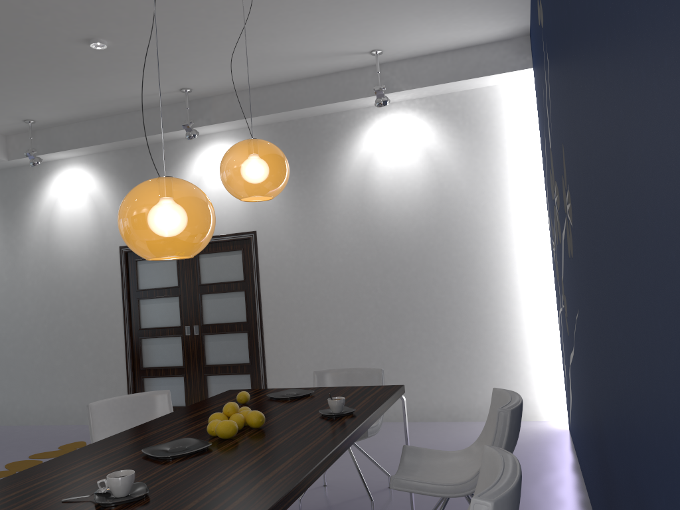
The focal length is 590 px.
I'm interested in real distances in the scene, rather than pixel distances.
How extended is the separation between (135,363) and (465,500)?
4.46 meters

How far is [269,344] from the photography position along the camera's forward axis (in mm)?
6289

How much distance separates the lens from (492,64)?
212 inches

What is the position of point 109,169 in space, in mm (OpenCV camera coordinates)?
(-2723, -1018, 6969)

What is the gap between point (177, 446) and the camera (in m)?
2.33

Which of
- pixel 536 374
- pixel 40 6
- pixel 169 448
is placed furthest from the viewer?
pixel 536 374

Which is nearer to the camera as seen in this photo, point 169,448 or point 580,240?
point 169,448

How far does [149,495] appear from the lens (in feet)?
5.88

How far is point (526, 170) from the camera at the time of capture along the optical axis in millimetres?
5562

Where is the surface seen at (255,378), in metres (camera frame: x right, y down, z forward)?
(-0.90, 1.33, 6.34)

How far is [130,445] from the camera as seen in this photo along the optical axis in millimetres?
2439

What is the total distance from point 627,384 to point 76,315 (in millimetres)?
6699

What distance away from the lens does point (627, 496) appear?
1.85 meters

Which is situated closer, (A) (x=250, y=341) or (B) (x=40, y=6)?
(B) (x=40, y=6)

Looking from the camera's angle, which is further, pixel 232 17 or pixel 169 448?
pixel 232 17

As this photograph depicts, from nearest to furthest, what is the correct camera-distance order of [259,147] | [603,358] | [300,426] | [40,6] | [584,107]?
[584,107], [603,358], [300,426], [259,147], [40,6]

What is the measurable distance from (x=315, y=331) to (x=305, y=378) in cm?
51

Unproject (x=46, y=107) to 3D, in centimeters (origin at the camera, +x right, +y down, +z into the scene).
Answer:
(-309, -155, 619)

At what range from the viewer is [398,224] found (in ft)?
19.4

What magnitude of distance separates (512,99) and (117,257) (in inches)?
185

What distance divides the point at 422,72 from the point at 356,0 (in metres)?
1.36

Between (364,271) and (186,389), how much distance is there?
2455mm

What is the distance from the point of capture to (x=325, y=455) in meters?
2.07
